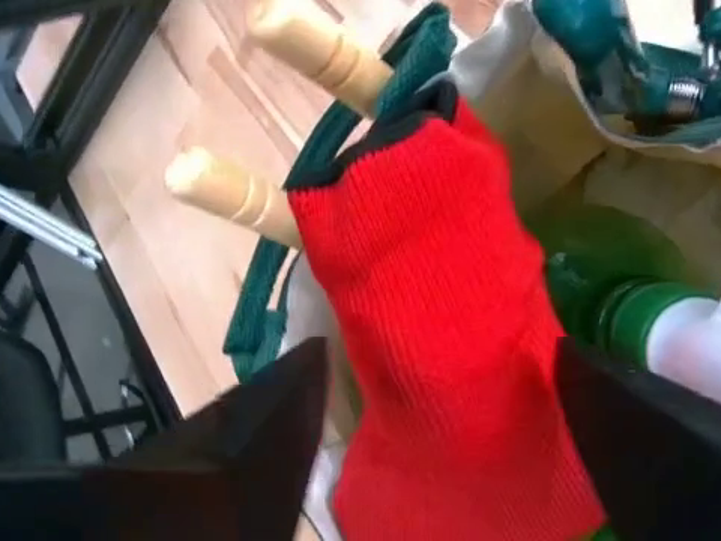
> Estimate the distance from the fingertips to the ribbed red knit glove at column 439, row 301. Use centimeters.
1.2
